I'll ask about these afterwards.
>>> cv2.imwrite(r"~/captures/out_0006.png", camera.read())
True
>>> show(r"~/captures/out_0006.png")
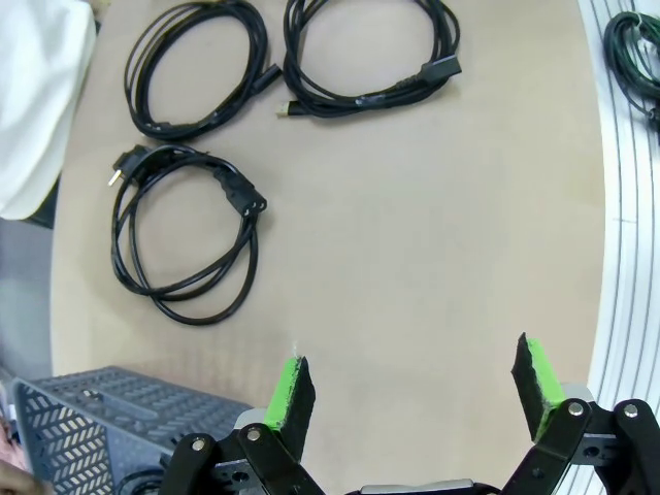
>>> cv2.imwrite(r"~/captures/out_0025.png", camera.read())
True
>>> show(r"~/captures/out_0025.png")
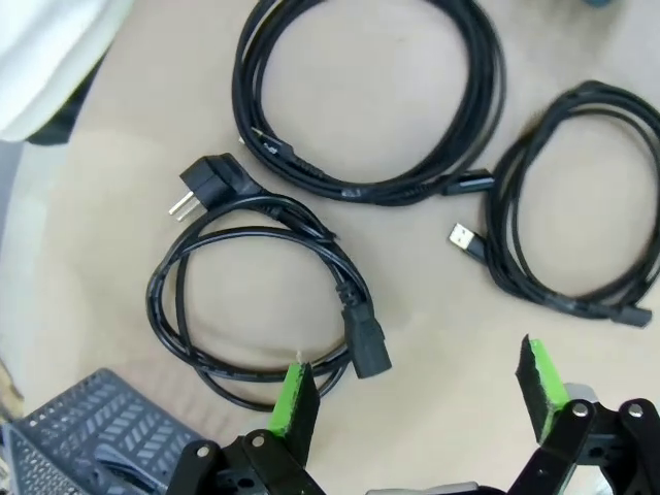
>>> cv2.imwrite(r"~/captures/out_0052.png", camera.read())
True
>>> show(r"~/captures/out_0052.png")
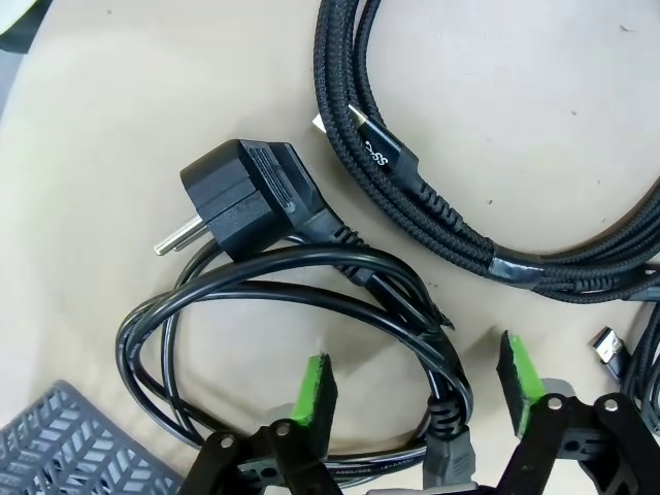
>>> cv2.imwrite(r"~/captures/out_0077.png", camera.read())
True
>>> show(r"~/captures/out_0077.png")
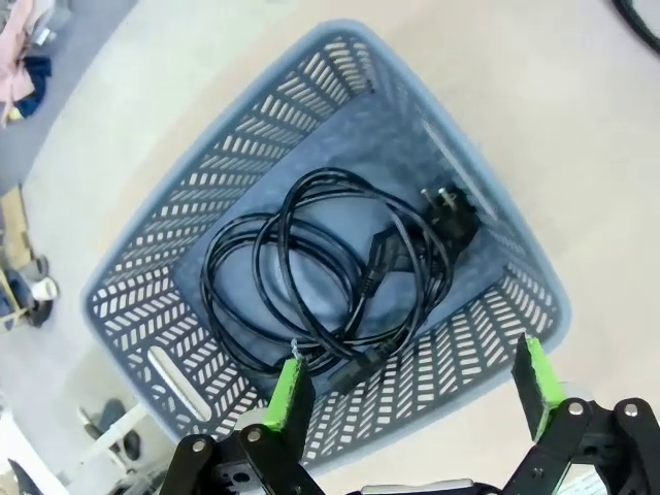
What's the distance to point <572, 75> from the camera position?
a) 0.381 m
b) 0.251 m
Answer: b)
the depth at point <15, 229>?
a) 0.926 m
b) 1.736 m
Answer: b)
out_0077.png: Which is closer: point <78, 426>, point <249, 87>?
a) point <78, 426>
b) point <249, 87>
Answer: b)
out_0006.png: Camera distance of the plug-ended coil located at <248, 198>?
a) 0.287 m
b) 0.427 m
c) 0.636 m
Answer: a)
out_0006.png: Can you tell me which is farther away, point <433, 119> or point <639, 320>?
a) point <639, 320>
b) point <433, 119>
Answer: a)
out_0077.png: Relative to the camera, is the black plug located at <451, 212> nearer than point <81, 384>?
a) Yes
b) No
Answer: a)
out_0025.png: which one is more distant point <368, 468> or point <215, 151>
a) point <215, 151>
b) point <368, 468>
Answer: b)
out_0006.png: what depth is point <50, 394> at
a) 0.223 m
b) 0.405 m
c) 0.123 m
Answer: a)
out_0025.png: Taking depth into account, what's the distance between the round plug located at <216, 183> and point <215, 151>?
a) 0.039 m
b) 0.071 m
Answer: a)
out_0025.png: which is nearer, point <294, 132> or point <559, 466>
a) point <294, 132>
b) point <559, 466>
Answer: b)
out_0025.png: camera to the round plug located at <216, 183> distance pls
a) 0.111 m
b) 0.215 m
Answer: b)
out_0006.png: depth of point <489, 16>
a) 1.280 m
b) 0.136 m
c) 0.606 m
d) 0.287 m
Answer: d)
